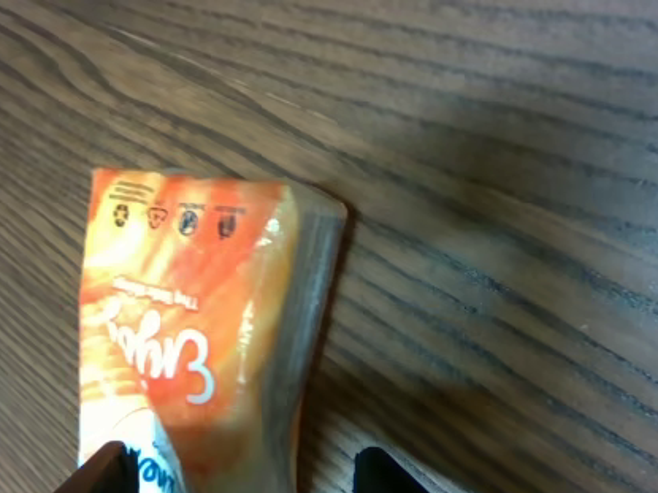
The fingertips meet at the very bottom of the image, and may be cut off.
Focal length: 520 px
<question>To point directly at the snack bag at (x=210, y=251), which way does the arm need to shift in the wrist camera view, upward or downward? Answer in a sentence.</question>
<answer>The gripper, to aim squarely at the snack bag, must move in the image up.</answer>
<question>Is the snack bag left or right of the gripper, and by how much? Answer in a sentence.</question>
<answer>Centering the tool tip on the snack bag calls for a sideways translation of 0.008 meters to the left.</answer>
<question>How far ahead of the fingertips, along the approach axis, is the snack bag? Answer in a sentence.</question>
<answer>For the fingertips to be even with the snack bag, the arm must advance 0.012 meters.</answer>
